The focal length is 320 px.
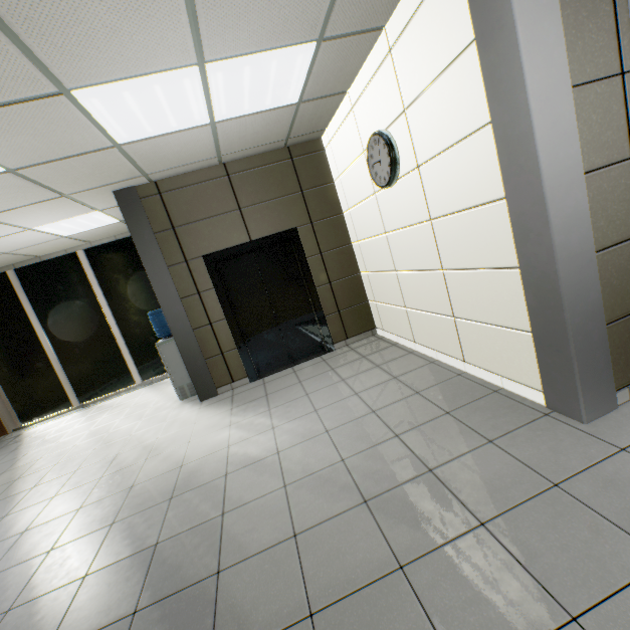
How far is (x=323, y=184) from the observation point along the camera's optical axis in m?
5.10

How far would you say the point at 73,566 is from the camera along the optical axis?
2.42 meters

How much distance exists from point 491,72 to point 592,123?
0.68 m

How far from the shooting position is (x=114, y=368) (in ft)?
24.3

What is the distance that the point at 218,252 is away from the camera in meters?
4.85

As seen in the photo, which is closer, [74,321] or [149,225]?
[149,225]

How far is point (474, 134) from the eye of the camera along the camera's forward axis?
227cm

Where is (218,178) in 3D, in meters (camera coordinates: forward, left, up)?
(4.76, 1.42, 2.02)

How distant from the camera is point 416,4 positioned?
237 centimetres

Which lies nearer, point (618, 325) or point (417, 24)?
point (618, 325)

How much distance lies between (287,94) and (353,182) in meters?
1.43

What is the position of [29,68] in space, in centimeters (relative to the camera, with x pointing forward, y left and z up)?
(205, 181, 156)

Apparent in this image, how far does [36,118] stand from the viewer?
252 cm

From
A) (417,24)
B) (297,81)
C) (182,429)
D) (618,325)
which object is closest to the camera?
(618,325)

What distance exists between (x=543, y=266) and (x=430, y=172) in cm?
131

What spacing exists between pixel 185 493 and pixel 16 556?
1.48 metres

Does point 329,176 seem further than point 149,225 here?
Yes

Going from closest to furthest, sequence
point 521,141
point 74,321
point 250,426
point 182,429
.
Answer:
point 521,141 → point 250,426 → point 182,429 → point 74,321

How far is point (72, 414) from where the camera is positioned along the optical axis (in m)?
6.81

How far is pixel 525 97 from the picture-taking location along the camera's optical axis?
1827 mm

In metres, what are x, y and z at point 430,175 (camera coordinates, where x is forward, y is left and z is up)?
(2.87, -1.03, 1.25)

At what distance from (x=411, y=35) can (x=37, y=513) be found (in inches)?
222

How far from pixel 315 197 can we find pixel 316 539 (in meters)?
4.50
